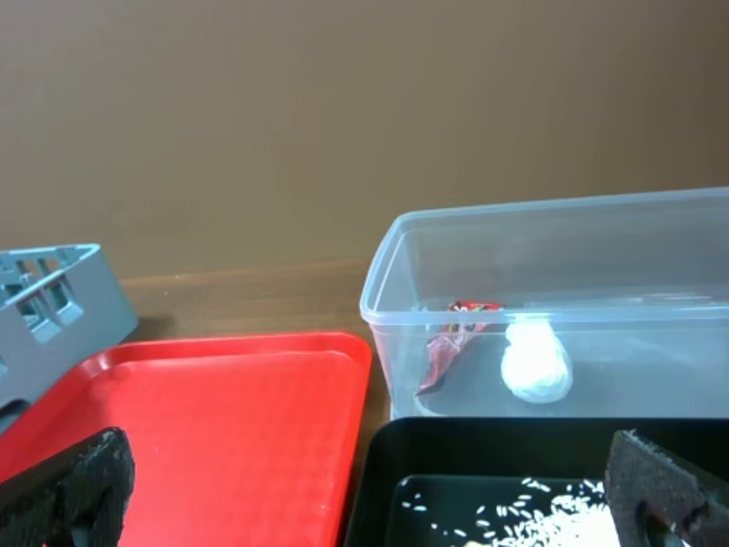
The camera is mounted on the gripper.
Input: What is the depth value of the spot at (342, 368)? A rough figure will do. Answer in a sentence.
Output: I'd say 0.43 meters.
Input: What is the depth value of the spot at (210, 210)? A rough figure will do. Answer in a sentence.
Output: I'd say 0.65 meters.
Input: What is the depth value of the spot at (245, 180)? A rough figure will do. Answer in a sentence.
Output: I'd say 0.62 meters.
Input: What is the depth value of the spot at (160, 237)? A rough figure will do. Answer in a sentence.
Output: I'd say 0.68 meters.
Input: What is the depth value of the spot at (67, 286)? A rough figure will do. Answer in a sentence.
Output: I'd say 0.49 meters.
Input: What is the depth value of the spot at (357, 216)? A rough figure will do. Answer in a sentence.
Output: I'd say 0.62 meters.
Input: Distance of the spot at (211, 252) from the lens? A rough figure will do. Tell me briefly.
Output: Depth: 0.68 meters.
